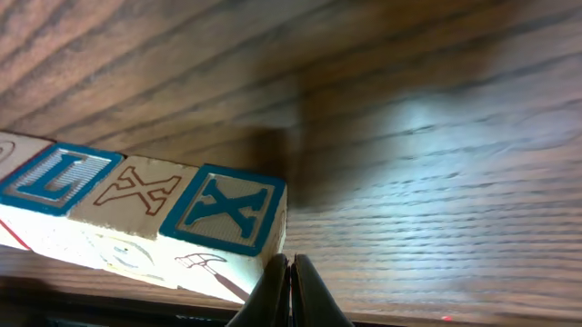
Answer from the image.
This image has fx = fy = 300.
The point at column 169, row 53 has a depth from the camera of 3.0 inches.
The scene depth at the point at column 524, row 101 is 2.5 inches.
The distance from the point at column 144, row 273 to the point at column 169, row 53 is 3.0 inches.
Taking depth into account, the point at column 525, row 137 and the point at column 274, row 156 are 2.5 inches apart.
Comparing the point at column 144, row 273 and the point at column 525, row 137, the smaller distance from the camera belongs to the point at column 525, row 137.
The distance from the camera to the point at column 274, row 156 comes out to 3.6 inches.
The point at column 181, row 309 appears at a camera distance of 7.8 inches.
